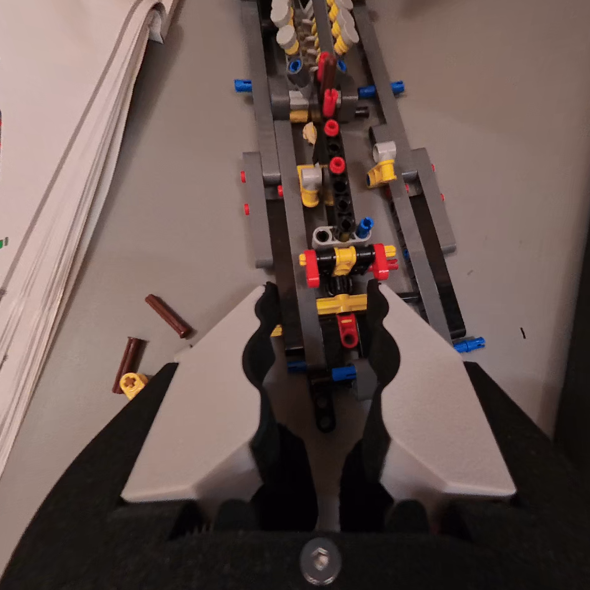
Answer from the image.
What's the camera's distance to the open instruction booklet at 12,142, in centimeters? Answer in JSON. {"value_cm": 16.6}
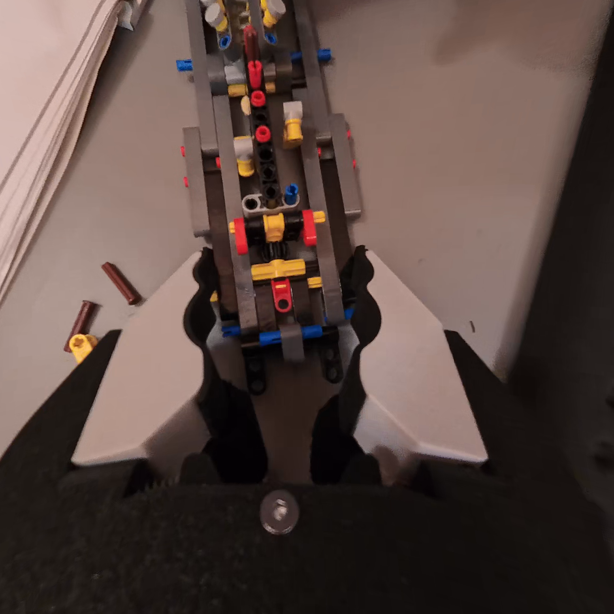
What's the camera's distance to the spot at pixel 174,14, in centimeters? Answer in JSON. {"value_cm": 16.1}
